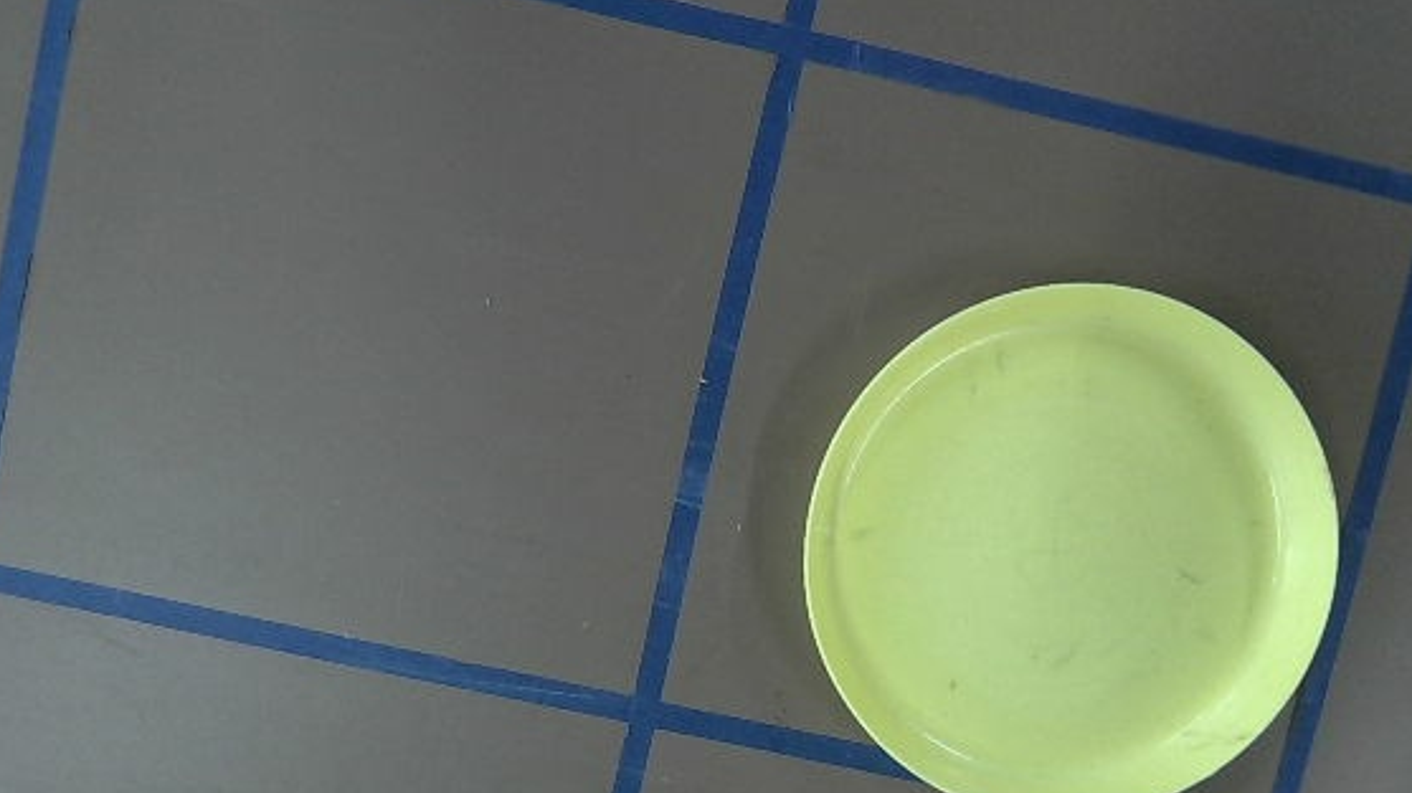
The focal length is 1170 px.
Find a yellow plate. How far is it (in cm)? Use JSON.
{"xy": [1073, 523], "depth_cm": 41.3}
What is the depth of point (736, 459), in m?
0.411
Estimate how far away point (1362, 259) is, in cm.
41.0
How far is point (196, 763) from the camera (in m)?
0.417
